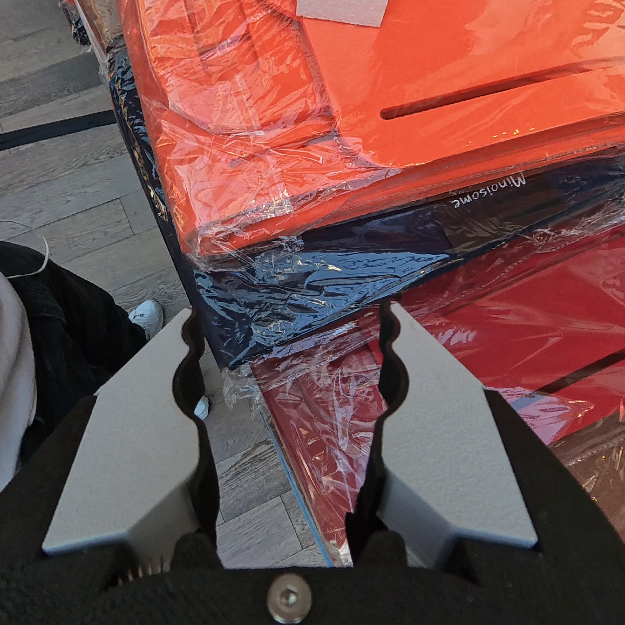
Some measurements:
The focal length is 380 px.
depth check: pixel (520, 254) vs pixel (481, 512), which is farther Pixel (520, 254).
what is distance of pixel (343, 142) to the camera 22.4 centimeters.
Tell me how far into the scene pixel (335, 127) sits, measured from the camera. 22.6 centimeters.
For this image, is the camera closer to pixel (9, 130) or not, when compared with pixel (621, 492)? No.
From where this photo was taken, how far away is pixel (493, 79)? 23.9 centimeters.
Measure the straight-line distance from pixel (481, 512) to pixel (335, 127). 21.5 centimeters.
